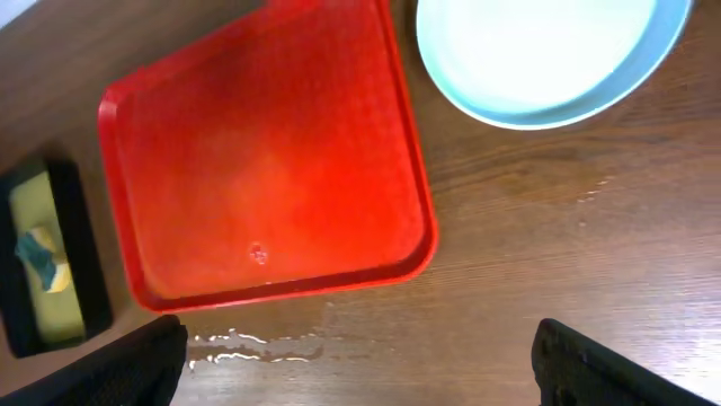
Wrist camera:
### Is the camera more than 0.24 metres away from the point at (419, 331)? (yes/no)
Yes.

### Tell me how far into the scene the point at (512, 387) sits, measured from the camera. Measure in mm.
~323 millimetres.

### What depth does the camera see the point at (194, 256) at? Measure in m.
~0.453 metres.

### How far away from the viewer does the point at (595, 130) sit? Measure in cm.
~29.5 centimetres.

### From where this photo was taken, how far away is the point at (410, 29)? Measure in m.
~0.347 metres.

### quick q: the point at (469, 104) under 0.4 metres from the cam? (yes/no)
Yes.

